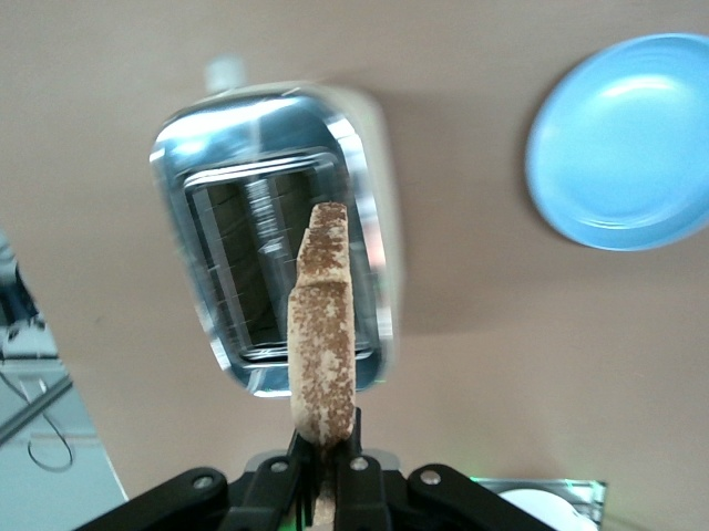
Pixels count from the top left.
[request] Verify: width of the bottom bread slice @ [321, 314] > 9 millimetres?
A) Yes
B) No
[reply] A
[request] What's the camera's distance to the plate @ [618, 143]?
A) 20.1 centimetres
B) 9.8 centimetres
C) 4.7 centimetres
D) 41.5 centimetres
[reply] D
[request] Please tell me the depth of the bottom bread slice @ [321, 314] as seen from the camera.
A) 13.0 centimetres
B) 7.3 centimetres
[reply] A
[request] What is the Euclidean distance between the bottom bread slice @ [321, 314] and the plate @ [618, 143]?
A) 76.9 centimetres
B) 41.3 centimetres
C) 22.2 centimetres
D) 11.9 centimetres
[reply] B
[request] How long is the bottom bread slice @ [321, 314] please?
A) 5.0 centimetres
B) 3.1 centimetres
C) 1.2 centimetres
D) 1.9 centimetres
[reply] A
